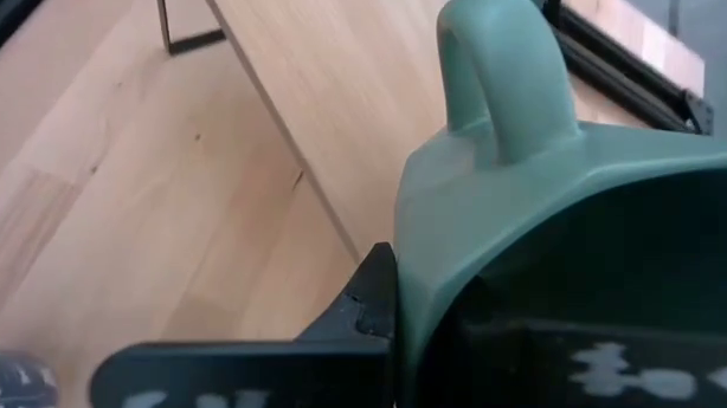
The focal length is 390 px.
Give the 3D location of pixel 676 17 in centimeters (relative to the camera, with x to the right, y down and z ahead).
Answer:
(182.6, -109.1, 225.8)

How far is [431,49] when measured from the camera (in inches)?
9.03

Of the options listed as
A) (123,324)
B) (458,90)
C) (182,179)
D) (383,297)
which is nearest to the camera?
(383,297)

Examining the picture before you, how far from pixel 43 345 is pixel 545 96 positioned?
1.002ft

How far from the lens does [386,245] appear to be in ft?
0.338

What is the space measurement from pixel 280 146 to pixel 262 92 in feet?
0.467

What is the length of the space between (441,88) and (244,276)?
0.196 m

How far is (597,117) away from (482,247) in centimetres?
52.1

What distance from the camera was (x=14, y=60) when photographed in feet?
0.891

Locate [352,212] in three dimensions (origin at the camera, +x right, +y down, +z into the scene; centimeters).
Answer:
(-0.5, 0.4, 18.4)

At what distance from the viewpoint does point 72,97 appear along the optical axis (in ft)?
0.914

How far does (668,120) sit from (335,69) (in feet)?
1.759

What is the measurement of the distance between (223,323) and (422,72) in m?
0.221

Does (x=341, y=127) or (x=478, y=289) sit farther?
(x=341, y=127)

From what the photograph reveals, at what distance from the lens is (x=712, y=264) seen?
10.6 centimetres

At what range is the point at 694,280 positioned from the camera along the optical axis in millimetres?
109

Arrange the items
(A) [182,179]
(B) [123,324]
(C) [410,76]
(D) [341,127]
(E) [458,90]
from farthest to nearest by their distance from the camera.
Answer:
1. (A) [182,179]
2. (B) [123,324]
3. (C) [410,76]
4. (D) [341,127]
5. (E) [458,90]

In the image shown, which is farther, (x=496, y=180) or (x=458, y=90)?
(x=458, y=90)

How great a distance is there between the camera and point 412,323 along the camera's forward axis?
7.5 cm

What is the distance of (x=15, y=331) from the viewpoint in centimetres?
23.2

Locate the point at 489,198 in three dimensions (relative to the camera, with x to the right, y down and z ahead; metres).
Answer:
(0.026, -0.001, 0.079)

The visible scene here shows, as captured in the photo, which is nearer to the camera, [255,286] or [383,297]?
[383,297]

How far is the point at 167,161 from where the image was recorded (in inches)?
11.49
